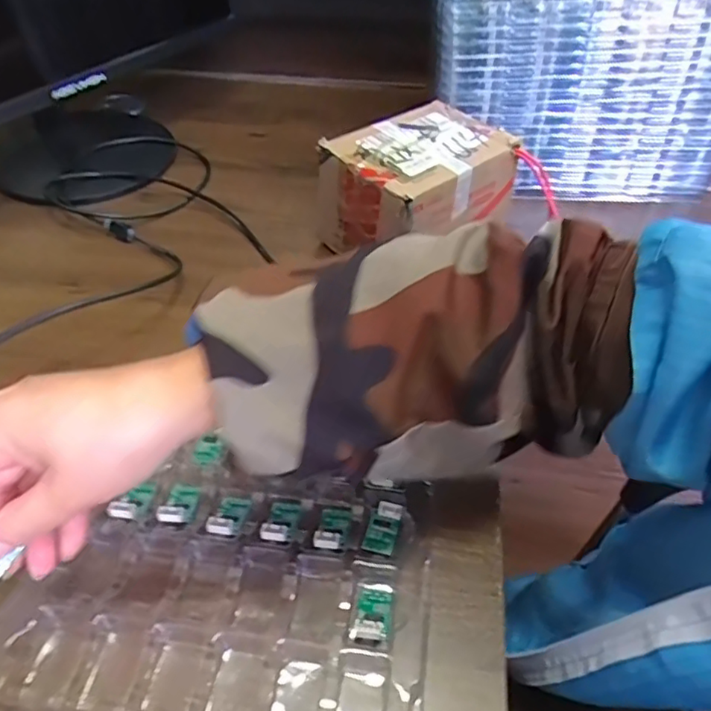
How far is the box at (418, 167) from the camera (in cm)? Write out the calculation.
Edge pixels: (318, 183), (519, 144)
Physical size: about 18.1 cm
Apparent size = sqrt((519 - 318)^2 + (183 - 144)^2) = 205 px
Focal length: about 590 px
Depth = focal length * physical size / apparent size = 590 * 18.1 / 205 = 52.1 cm
